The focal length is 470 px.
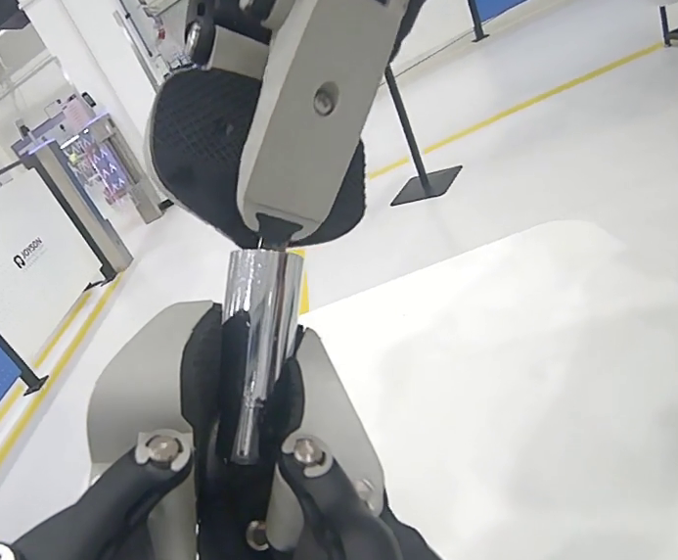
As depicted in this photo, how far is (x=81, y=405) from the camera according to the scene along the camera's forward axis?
203.4cm

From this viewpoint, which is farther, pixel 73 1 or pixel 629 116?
pixel 73 1

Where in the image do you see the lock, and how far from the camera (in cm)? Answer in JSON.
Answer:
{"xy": [251, 305], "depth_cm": 10.8}

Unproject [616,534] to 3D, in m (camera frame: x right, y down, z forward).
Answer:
(0.168, 0.154, 0.308)

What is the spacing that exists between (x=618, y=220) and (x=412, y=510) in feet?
5.505

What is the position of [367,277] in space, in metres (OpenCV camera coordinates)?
(0.113, -0.007, 2.075)

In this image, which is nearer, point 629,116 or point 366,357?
point 366,357

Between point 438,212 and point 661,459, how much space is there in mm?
2040

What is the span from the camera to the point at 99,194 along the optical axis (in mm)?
4496

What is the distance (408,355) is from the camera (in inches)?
20.42

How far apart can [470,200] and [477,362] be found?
6.341 feet

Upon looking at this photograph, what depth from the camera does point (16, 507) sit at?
1.512 meters

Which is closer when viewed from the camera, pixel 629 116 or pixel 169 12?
pixel 629 116

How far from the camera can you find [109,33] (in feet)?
13.588

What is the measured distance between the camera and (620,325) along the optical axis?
0.457 metres

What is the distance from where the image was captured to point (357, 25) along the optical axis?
0.320 feet

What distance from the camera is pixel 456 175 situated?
8.573 feet

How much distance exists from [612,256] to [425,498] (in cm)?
32.5
